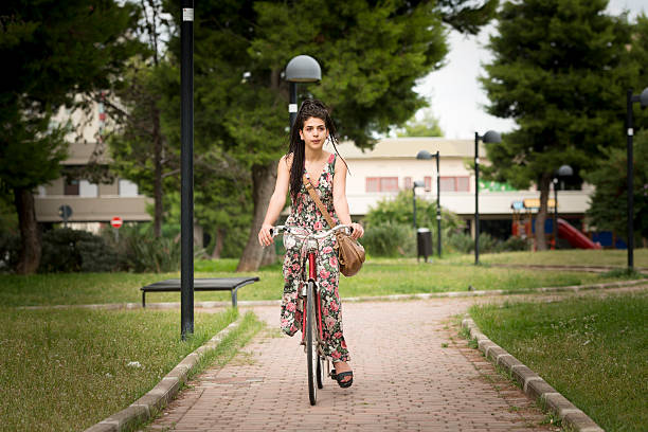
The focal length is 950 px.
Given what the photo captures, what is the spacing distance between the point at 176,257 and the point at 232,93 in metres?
4.76

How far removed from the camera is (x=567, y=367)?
7879 millimetres

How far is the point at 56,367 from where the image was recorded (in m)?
8.16

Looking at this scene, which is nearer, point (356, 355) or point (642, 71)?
point (356, 355)

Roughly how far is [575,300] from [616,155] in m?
23.3

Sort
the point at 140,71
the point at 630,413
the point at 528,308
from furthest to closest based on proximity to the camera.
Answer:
the point at 140,71, the point at 528,308, the point at 630,413

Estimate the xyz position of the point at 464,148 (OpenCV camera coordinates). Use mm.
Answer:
(9297, -4455, 63188)

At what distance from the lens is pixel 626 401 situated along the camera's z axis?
6.38 metres

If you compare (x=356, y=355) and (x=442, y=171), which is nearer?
(x=356, y=355)

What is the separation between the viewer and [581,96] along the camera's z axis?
42.3 metres

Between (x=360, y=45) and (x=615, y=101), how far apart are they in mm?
21155

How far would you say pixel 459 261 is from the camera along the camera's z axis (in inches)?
1246

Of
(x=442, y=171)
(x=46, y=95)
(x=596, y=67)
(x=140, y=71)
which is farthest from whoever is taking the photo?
(x=442, y=171)

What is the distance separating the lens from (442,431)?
19.6 feet

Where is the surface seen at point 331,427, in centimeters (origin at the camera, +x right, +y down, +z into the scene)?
(5, 136, 614)

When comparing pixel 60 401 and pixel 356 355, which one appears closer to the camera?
pixel 60 401

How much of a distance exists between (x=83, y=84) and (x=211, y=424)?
59.1 feet

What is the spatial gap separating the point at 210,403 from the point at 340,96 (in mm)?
17726

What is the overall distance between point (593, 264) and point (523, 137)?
17.1 m

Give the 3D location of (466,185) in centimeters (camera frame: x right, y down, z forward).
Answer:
(959, -203, 6419)

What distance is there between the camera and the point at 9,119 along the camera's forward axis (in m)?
20.9

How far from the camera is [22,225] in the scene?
86.8ft

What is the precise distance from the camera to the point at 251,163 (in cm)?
2442
